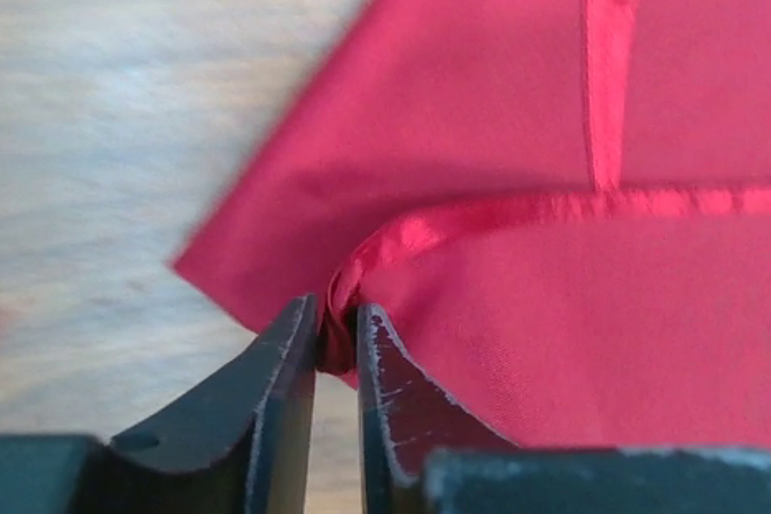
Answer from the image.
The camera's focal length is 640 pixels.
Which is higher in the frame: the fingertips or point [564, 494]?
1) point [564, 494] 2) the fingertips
2)
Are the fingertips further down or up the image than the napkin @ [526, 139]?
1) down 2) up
1)
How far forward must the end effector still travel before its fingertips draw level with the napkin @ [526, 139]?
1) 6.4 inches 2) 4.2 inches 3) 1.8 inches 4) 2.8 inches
4)
